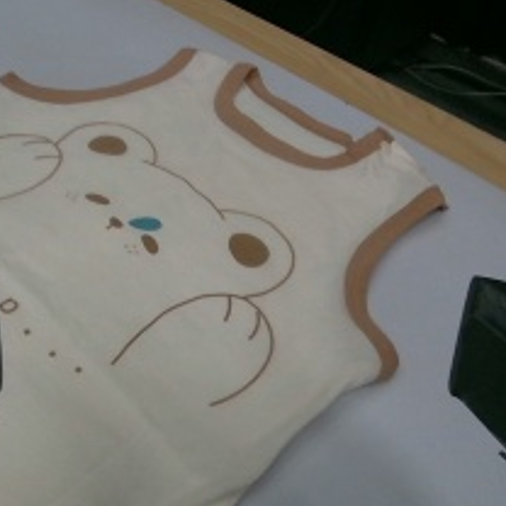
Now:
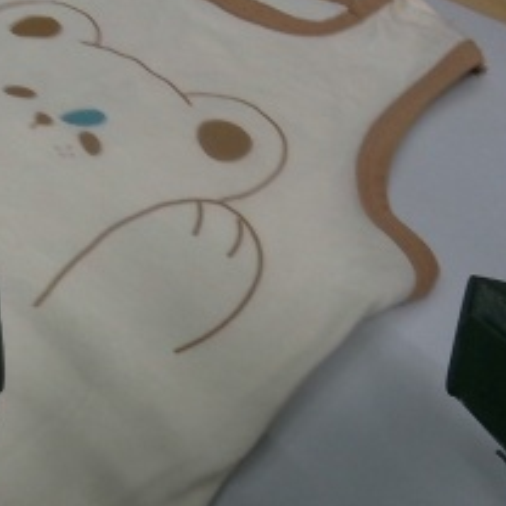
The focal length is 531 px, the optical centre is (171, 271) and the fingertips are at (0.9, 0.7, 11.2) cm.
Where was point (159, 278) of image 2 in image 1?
[199, 351]
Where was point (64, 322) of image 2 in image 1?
[133, 377]
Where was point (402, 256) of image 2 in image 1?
[373, 350]
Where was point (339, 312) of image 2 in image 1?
[325, 386]
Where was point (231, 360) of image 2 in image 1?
[249, 414]
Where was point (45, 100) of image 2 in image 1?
[116, 207]
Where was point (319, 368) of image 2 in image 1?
[310, 425]
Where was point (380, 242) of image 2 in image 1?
[358, 337]
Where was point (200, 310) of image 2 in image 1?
[228, 376]
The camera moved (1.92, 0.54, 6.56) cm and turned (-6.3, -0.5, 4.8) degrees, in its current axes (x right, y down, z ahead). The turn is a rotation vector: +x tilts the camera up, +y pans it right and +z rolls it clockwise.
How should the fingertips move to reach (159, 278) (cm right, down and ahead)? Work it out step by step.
Same point in image 1: (199, 351)
Lens distortion: small
Corrected for the turn = (199, 351) rotated by (6.3, 0.5, -4.8) degrees = (207, 289)
Disparity in x = 207 - 159 = 48 px
Pixels from centre = 207 - 171 = 36 px
Depth = (focal length · move right - pixels from centre · move ahead) / disparity = (531 · 1.92 - 36 · 6.56) / 48 = (1019.52 - 236.16) / 48 = 783.36 / 48 = 16.3 cm
Right of the camera = (x - centre x) · depth / focal length = (159 - 171) · 16.3 / 531 = -0.4 cm
Down from the camera = (y - centre y) · depth / focal length = (278 - 271) · 16.3 / 531 = 0.2 cm
From the fingertips = (right, down, depth) - fingertips = (-0.4, 0.2, 16.3) - (0.9, 0.7, 11.2) = (-1.3, -0.5, 5.1) cm
Between the fingers? no
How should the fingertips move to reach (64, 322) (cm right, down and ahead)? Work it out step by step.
Same point in image 1: (133, 377)
Lens distortion: small
Corrected for the turn = (133, 377) rotated by (6.3, 0.5, -4.8) degrees = (145, 320)
Disparity in x = 145 - 64 = 81 px
Pixels from centre = 145 - 171 = -26 px
Depth = (focal length · move right - pixels from centre · move ahead) / disparity = (531 · 1.92 - (-26) · 6.56) / 81 = (1019.52 - (-170.56)) / 81 = 1190.08 / 81 = 14.7 cm
Right of the camera = (x - centre x) · depth / focal length = (64 - 171) · 14.7 / 531 = -3.0 cm
Down from the camera = (y - centre y) · depth / focal length = (322 - 271) · 14.7 / 531 = 1.4 cm
From the fingertips = (right, down, depth) - fingertips = (-3.0, 1.4, 14.7) - (0.9, 0.7, 11.2) = (-3.9, 0.7, 3.5) cm
Between the fingers? no
